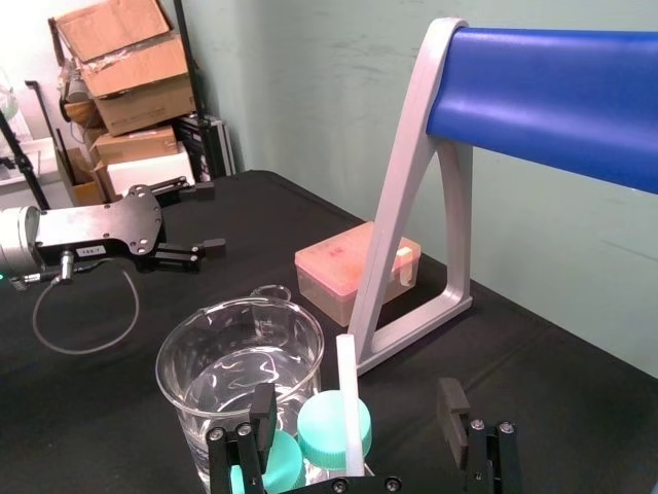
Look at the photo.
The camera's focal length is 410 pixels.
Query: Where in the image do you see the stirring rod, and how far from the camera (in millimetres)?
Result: column 348, row 395, 175 mm
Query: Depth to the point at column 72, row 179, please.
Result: Approx. 2238 mm
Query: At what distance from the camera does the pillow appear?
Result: I can't see the pillow here.
